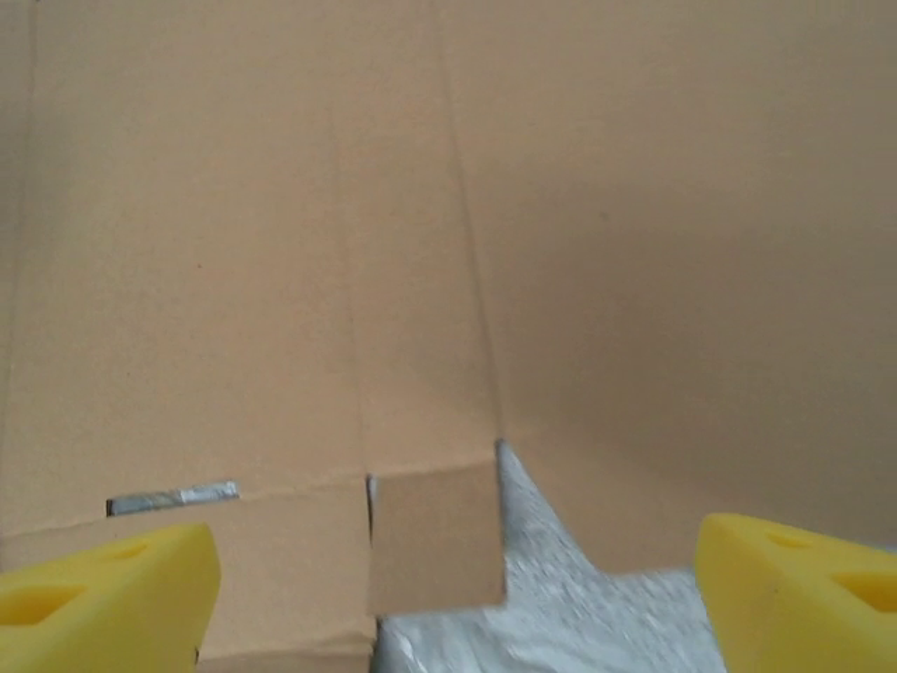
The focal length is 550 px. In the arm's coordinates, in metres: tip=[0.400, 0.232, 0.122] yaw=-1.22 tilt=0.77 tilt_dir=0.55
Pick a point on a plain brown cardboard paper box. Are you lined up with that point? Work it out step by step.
Plain brown cardboard paper box: pixel (334, 244)
Where the gripper would land if lowered vertically: (511, 529)
Error right in the image ≈ -0.067 m
Error up in the image ≈ 0.112 m
Image right, in the arm's axes = (cos(yaw), sin(yaw)) = (cos(-1.22), sin(-1.22)) = (0.344, -0.939)
Image up, in the arm's axes = (-sin(yaw), cos(yaw)) = (0.939, 0.344)
Move = error right × image right + error up × image up = -0.067 × (0.344, -0.939) + 0.112 × (0.939, 0.344) = (0.082, 0.101) m
Target = tip + move = (0.400, 0.232) + (0.082, 0.101) = (0.482, 0.333) m
Distance to move = √(0.082² + 0.101²) = 0.130 m
Lined up (within 0.02 m)? 0.130 ≥ 0.02, so no
